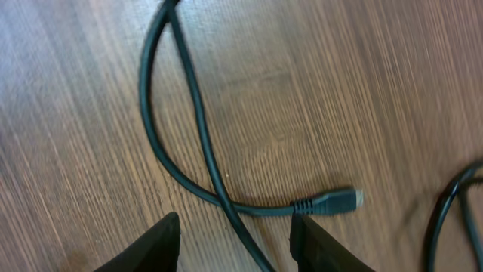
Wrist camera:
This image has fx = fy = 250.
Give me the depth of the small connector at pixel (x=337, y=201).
~15.1 cm.
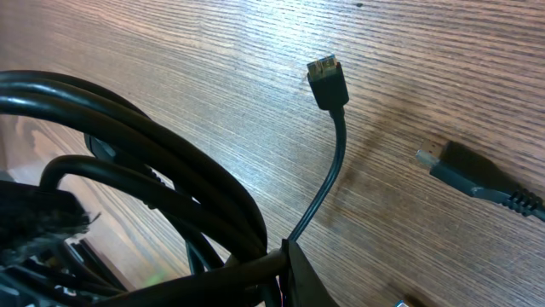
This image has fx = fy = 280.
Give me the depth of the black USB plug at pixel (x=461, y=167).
~12.9 cm.
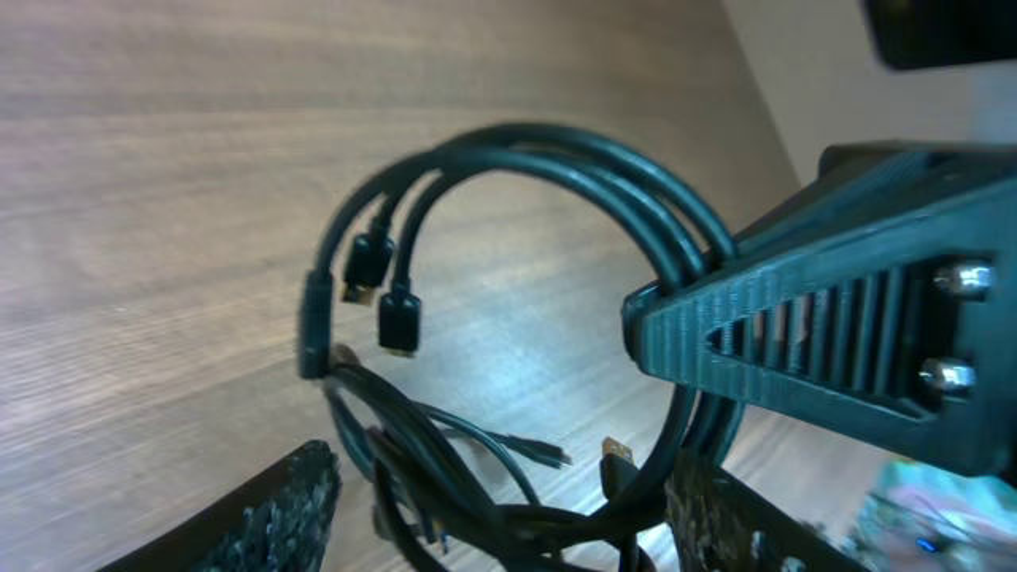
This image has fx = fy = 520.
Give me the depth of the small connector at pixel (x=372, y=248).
~17.1 cm.
